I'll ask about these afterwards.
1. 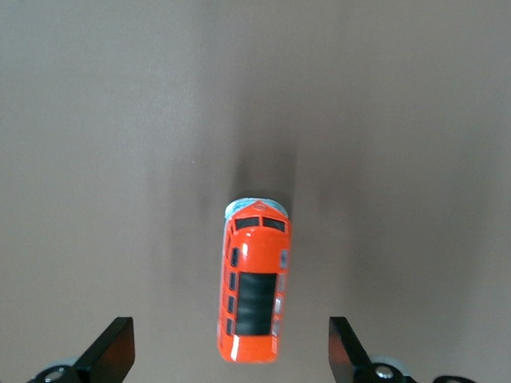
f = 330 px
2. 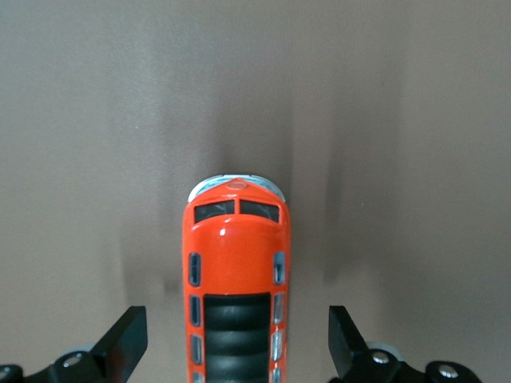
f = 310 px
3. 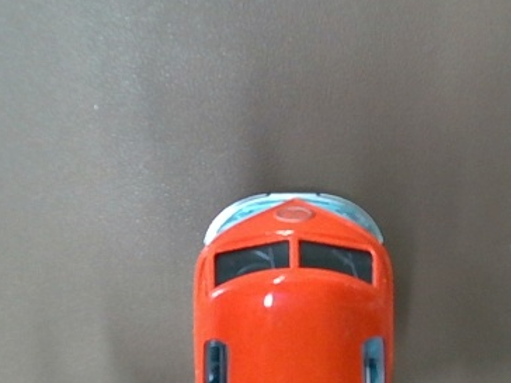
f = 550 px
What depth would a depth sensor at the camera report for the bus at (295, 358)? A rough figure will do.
4 inches.
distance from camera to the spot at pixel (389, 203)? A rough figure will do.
6 inches.
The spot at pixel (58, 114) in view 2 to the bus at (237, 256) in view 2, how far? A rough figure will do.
5 inches.
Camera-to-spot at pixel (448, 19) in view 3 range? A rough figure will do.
6 inches.
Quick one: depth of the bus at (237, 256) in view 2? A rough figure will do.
5 inches.
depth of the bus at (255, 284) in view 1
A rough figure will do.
9 inches.
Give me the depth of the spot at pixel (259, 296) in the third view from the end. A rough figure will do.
9 inches.
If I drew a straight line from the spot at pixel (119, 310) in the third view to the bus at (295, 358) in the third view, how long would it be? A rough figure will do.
3 inches.
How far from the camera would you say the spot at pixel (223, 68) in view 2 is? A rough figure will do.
6 inches.
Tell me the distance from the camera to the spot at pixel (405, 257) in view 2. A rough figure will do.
7 inches.
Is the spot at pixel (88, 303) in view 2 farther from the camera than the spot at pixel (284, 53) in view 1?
Nope.
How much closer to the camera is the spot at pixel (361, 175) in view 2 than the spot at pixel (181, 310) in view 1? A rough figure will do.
4 inches.
